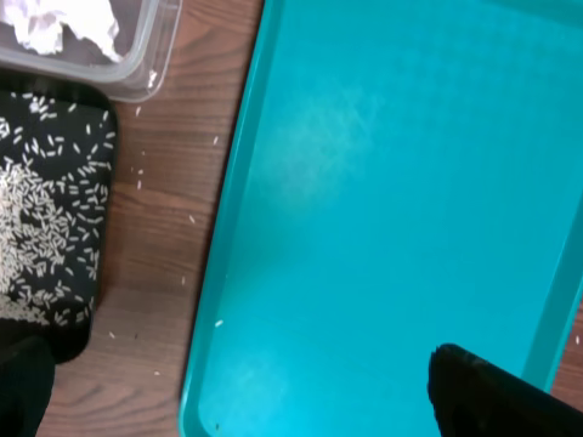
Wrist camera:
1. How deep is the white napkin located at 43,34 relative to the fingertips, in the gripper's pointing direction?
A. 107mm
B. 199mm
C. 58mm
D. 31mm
B
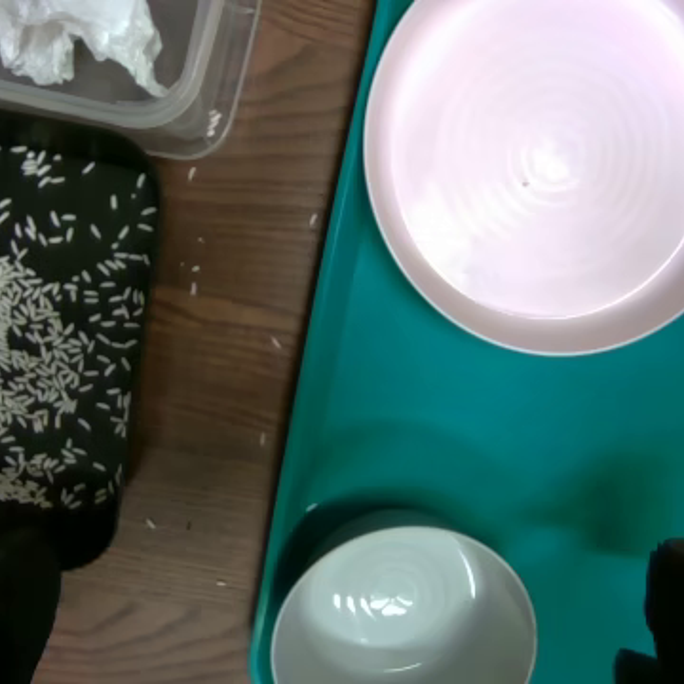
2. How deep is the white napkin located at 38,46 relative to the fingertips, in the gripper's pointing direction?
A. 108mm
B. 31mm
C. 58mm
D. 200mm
D
